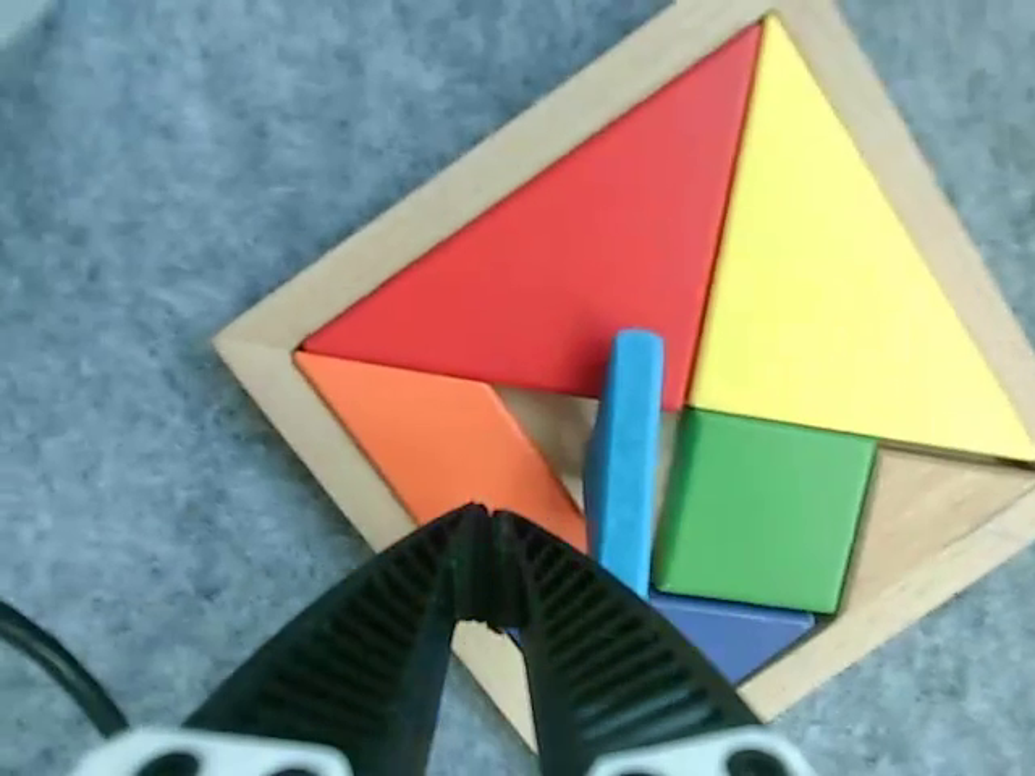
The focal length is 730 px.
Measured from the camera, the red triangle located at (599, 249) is 13 centimeters away.
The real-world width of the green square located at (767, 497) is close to 4 centimeters.
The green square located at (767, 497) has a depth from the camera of 14 centimeters.
